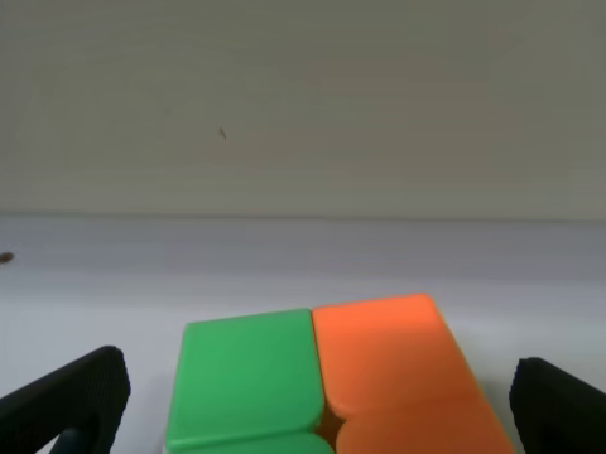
What's the depth to point (x=224, y=273)? A rough figure will do.

19 cm or so.

I'd like the distance from the camera to point (x=374, y=29). A rough figure will do.

16 cm or so.

How far from the camera would you say point (x=5, y=120) is? A rough figure will do.

Looks like 20 cm.

Farther one, point (x=53, y=226) or point (x=505, y=300)?

Point (x=53, y=226), by depth.

Tell me the distance between point (x=87, y=53) and point (x=5, y=120). A rough figure will do.

~6 cm

